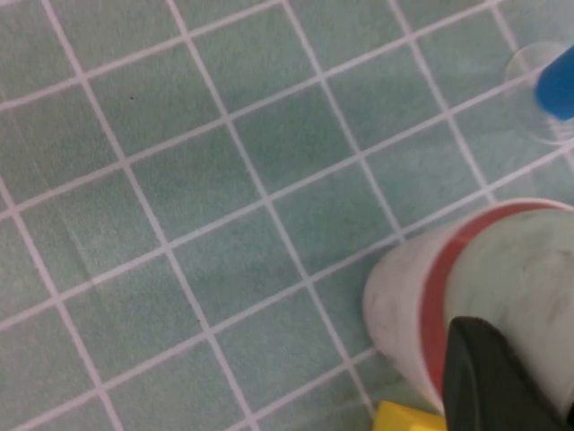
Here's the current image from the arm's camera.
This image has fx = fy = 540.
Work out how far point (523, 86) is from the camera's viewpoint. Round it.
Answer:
12 inches
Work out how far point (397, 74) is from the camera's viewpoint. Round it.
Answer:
11 inches
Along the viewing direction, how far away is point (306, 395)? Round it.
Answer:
10 inches
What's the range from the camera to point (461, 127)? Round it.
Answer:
11 inches
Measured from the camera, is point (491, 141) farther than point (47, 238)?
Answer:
Yes
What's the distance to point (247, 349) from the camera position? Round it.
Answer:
10 inches
